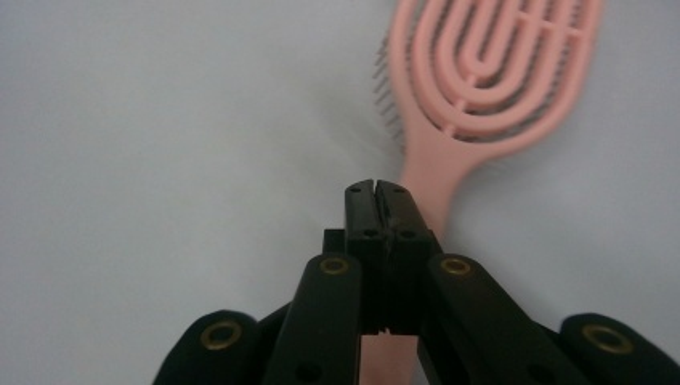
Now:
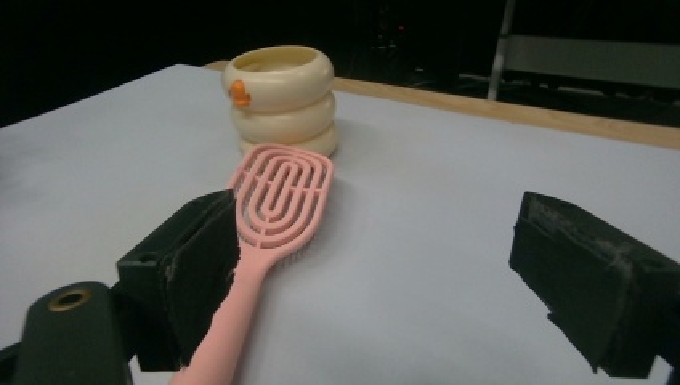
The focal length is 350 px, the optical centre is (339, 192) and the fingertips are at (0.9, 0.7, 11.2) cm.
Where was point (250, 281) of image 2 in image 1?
[435, 200]
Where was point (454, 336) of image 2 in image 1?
out of view
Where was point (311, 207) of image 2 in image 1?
[560, 68]
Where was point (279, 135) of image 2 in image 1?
out of view
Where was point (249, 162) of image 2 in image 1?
out of view
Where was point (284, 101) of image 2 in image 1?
out of view
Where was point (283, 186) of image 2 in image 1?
[503, 10]
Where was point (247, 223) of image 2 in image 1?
[431, 79]
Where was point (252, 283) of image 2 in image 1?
[437, 203]
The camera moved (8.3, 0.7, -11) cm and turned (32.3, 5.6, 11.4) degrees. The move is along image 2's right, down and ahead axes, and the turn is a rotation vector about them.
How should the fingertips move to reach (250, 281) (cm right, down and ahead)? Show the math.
Match in image 1: (435, 200)
Lens distortion: small
Without the rotation = (435, 200) rotated by (-32.3, -5.6, -11.4) degrees = (434, 399)
Parallax in x = 434 - 250 = 184 px
Pixels from centre = 434 - 339 = 95 px
Depth = (focal length * move right - pixels from centre * move ahead) / parallax = (350 * 8.3 - 95 * (-11)) / 184 = (2905 - (-1045)) / 184 = 3950 / 184 = 21.5 cm
Right of the camera = (x - centre x) * depth / focal length = (250 - 339) * 21.5 / 350 = -5.5 cm
Down from the camera = (y - centre y) * depth / focal length = (281 - 192) * 21.5 / 350 = 5.5 cm
From the fingertips = (right, down, depth) - fingertips = (-5.5, 5.5, 21.5) - (0.9, 0.7, 11.2) = (-6.4, 4.8, 10.3) cm
Would the fingertips close on that exact spot? no
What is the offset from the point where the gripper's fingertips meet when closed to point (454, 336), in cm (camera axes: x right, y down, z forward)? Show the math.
Match in image 1: out of view, so can't triangulate
Estimated depth: about 19.8 cm
Right of the camera = (x - centre x) * depth / focal length = (454 - 339) * 19.8 / 350 = 6.5 cm
Down from the camera = (y - centre y) * depth / focal length = (336 - 192) * 19.8 / 350 = 8.1 cm
From the fingertips = (right, down, depth) - fingertips = (6.5, 8.1, 19.8) - (0.9, 0.7, 11.2) = (5.6, 7.4, 8.6) cm
Would the fingertips close on that exact spot? no
